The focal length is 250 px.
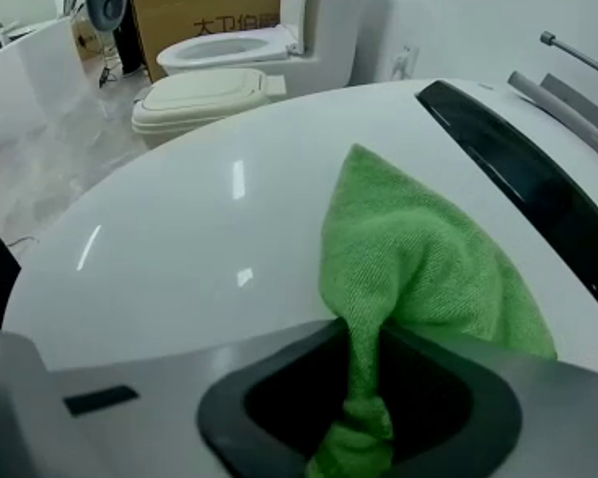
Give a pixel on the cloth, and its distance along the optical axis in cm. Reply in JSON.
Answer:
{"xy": [403, 269], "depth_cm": 10.0}

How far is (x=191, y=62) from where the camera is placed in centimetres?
56.3

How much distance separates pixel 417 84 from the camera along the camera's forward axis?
0.241 meters

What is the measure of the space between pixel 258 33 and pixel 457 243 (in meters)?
0.985

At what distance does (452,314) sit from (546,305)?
0.074m

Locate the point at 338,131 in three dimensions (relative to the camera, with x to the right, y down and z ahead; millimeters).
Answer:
(33, -98, 209)

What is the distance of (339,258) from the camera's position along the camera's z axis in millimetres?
110

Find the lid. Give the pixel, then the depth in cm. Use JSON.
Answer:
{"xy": [191, 234], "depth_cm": 17.6}

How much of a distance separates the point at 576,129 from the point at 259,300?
1.132ft

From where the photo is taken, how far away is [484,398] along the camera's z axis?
0.045 m

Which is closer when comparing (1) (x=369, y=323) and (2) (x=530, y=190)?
(1) (x=369, y=323)

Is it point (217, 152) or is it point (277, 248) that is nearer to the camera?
point (277, 248)

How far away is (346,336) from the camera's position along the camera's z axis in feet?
0.329

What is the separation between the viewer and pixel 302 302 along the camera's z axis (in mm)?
136

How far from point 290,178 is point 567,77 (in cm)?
41.3

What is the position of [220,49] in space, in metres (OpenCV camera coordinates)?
(-0.314, -0.642, 0.734)

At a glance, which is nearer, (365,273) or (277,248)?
(365,273)

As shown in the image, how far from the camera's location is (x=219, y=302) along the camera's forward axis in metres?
0.145

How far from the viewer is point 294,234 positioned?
0.523ft
